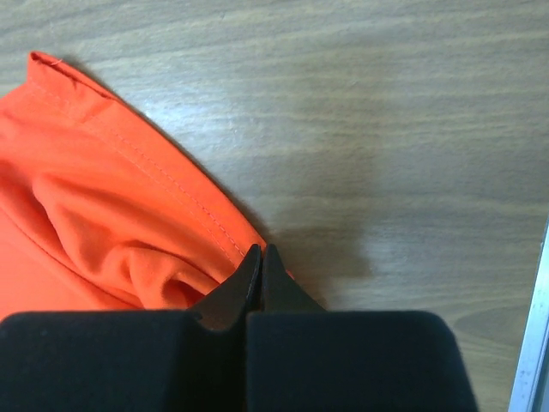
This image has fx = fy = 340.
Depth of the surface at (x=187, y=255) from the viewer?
Depth: 167 mm.

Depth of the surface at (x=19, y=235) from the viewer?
Depth: 182 mm.

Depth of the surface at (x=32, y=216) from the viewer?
Depth: 178 mm.

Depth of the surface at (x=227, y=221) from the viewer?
Depth: 159 mm.

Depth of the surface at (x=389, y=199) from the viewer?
Depth: 147 mm.

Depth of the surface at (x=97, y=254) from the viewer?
Depth: 176 mm.

